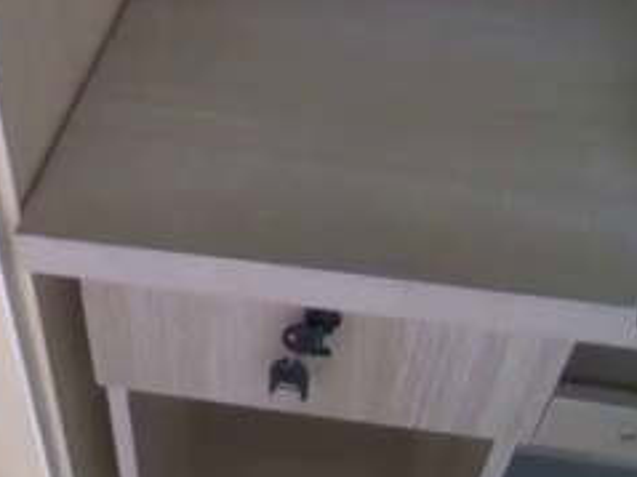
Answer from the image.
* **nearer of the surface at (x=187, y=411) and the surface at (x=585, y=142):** the surface at (x=585, y=142)
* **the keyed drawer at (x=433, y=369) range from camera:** 20.8 inches
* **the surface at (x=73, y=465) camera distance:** 24.8 inches
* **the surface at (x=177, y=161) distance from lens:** 20.6 inches
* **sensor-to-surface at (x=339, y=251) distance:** 18.9 inches
